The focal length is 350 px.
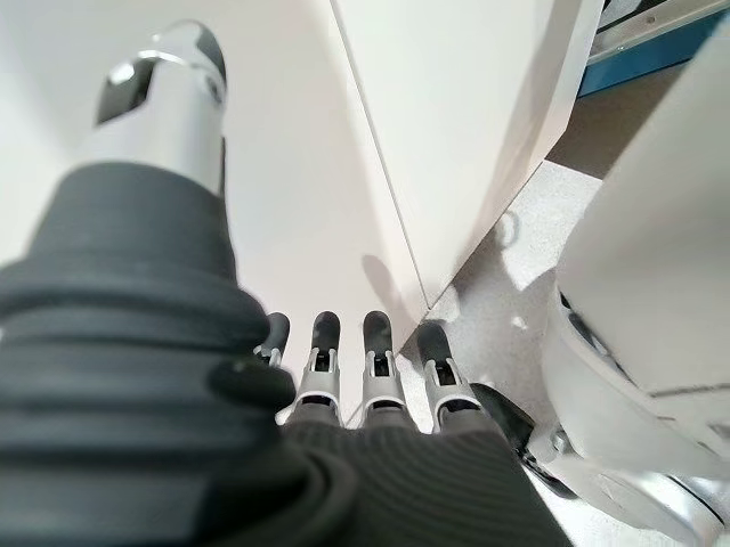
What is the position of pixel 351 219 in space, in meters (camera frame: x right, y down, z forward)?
(0.010, -0.026, 0.291)

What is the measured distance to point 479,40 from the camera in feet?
0.98

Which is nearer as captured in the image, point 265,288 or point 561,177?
point 265,288

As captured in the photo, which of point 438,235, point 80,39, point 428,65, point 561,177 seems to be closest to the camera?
point 80,39

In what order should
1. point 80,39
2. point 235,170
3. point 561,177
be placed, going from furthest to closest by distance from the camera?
point 561,177, point 235,170, point 80,39

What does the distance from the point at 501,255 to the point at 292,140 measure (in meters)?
0.52

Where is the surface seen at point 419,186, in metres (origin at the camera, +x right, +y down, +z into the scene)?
(0.077, -0.063, 0.347)

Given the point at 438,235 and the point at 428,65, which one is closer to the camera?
the point at 428,65

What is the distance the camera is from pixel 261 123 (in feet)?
0.61

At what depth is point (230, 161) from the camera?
0.601 feet

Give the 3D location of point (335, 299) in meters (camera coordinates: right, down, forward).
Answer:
(-0.004, 0.046, 0.335)

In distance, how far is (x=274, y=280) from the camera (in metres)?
0.26

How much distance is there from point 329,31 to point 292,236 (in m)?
0.12

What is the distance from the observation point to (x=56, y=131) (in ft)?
0.42

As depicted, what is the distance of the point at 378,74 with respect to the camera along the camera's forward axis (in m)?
0.23

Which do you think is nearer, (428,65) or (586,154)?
(428,65)

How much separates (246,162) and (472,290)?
20.26 inches

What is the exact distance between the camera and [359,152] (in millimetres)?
258

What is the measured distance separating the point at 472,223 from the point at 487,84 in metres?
0.22

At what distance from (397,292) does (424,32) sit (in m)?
0.28

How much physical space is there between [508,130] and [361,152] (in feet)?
0.89

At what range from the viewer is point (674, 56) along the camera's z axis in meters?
0.45

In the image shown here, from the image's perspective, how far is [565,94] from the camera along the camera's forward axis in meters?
0.52
